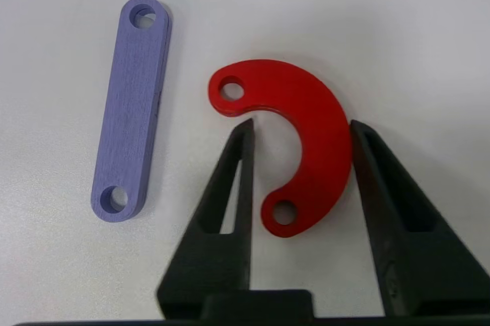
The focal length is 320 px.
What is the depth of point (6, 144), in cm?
12.8
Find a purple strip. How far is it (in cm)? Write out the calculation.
Pixel: (131, 109)
Endpoints: (105, 106), (158, 114)
Span in pixels = sqrt((158 - 105)^2 + (114 - 106)^2) = 54 px
True span: about 2.0 cm
Distance = focal length * true span / span in pixels = 320 * 2.0 / 54 = 11.9 cm
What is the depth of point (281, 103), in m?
0.122
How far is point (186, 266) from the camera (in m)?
0.069
